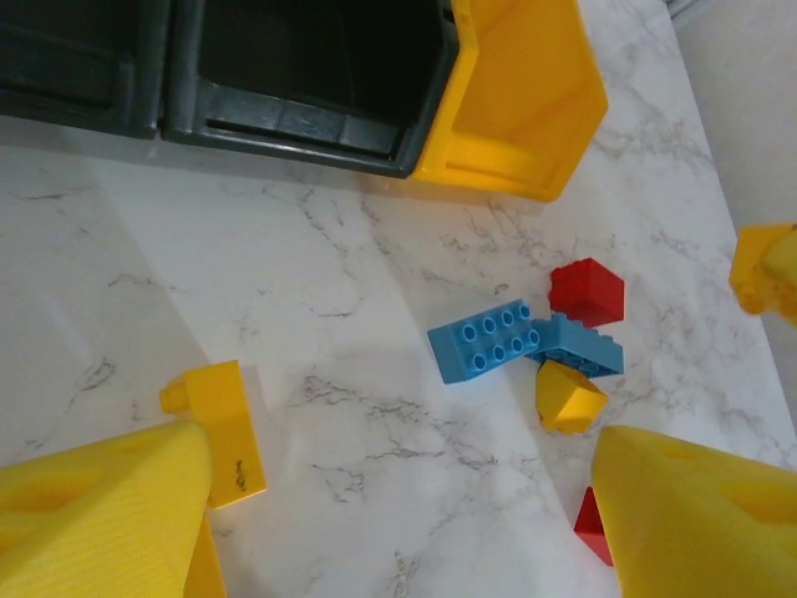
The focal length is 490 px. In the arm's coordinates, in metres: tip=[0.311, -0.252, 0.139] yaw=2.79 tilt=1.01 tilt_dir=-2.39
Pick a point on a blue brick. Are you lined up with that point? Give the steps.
Blue brick: at (477, 343)
Where the gripper would land, going straight down: (242, 454)
Offset right in the image ≈ 0.123 m
Offset up in the image ≈ 0.061 m
Image right, in the arm's axes = (cos(yaw), sin(yaw)) = (cos(2.79), sin(2.79)) = (-0.939, 0.344)
Image up, in the arm's axes = (-sin(yaw), cos(yaw)) = (-0.344, -0.939)
Move = offset right × image right + offset up × image up = 0.123 × (-0.939, 0.344) + 0.061 × (-0.344, -0.939) = (-0.136, -0.015) m
Target = tip + move = (0.311, -0.252) + (-0.136, -0.015) = (0.175, -0.267) m
Length of the move = √((-0.136)² + (-0.015)²) = 0.137 m
Lined up (within 0.02 m)? 0.137 ≥ 0.02, so no
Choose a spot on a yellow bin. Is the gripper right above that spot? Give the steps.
Yellow bin: at (524, 105)
Where the gripper would land, going straight down: (242, 454)
Offset right in the image ≈ 0.165 m
Offset up in the image ≈ 0.230 m
Image right, in the arm's axes = (cos(yaw), sin(yaw)) = (cos(2.79), sin(2.79)) = (-0.939, 0.344)
Image up, in the arm's axes = (-sin(yaw), cos(yaw)) = (-0.344, -0.939)
Move = offset right × image right + offset up × image up = 0.165 × (-0.939, 0.344) + 0.230 × (-0.344, -0.939) = (-0.234, -0.159) m
Target = tip + move = (0.311, -0.252) + (-0.234, -0.159) = (0.077, -0.411) m
Length of the move = √((-0.234)² + (-0.159)²) = 0.283 m
Lined up (within 0.02 m)? 0.283 ≥ 0.02, so no
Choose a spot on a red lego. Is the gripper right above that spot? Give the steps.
Red lego: at (588, 292)
Where the gripper would land, going straight down: (242, 454)
Offset right in the image ≈ 0.211 m
Offset up in the image ≈ 0.105 m
Image right, in the arm's axes = (cos(yaw), sin(yaw)) = (cos(2.79), sin(2.79)) = (-0.939, 0.344)
Image up, in the arm's axes = (-sin(yaw), cos(yaw)) = (-0.344, -0.939)
Move = offset right × image right + offset up × image up = 0.211 × (-0.939, 0.344) + 0.105 × (-0.344, -0.939) = (-0.234, -0.026) m
Target = tip + move = (0.311, -0.252) + (-0.234, -0.026) = (0.077, -0.278) m
Length of the move = √((-0.234)² + (-0.026)²) = 0.235 m
Lined up (within 0.02 m)? 0.235 ≥ 0.02, so no
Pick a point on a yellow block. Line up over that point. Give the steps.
Yellow block: at (570, 401)
Where the gripper would land, going straight down: (242, 454)
Offset right in the image ≈ 0.193 m
Offset up in the image ≈ 0.035 m
Image right, in the arm's axes = (cos(yaw), sin(yaw)) = (cos(2.79), sin(2.79)) = (-0.939, 0.344)
Image up, in the arm's axes = (-sin(yaw), cos(yaw)) = (-0.344, -0.939)
Move = offset right × image right + offset up × image up = 0.193 × (-0.939, 0.344) + 0.035 × (-0.344, -0.939) = (-0.193, 0.034) m
Target = tip + move = (0.311, -0.252) + (-0.193, 0.034) = (0.118, -0.218) m
Length of the move = √((-0.193)² + 0.034²) = 0.196 m
Lined up before the move (within 0.02 m)? 0.196 ≥ 0.02, so no
